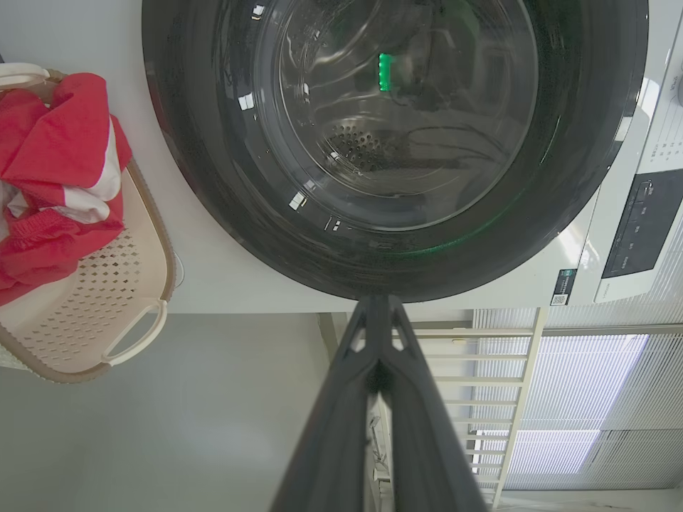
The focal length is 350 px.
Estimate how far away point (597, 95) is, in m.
0.33
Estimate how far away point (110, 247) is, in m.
0.49
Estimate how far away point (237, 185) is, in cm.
40.9
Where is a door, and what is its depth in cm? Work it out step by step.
Pixel: (207, 178)
Edge pixels: (177, 151), (616, 151)
Size in the image = 616 - 177 = 439 px
Physical size ≈ 47.5 cm
Depth = focal length * physical size / size in the image = 350 * 47.5 / 439 = 37.9 cm
